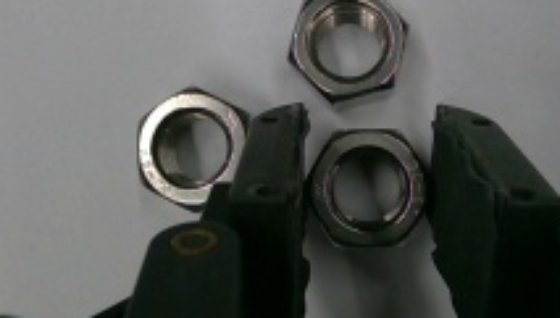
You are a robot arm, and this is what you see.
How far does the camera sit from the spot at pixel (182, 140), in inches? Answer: The camera is 4.5 in from the spot at pixel (182, 140).
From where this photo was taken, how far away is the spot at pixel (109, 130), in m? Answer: That's 0.117 m.
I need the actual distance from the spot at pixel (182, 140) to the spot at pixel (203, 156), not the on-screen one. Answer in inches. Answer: I'd say 0.2 in.
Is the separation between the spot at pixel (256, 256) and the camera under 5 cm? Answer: No
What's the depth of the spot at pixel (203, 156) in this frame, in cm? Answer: Looks like 11.4 cm.
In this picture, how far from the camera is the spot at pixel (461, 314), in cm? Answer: Estimated at 8.1 cm.
